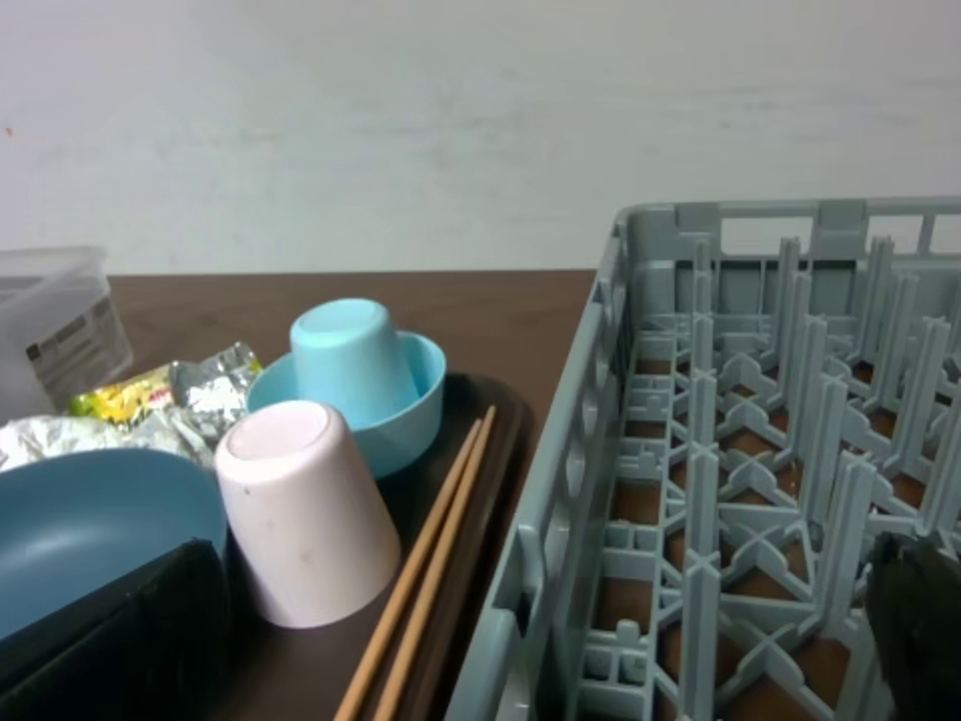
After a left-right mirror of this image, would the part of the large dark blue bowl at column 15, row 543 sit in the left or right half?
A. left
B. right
B. right

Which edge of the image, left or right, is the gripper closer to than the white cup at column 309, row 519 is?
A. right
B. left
A. right

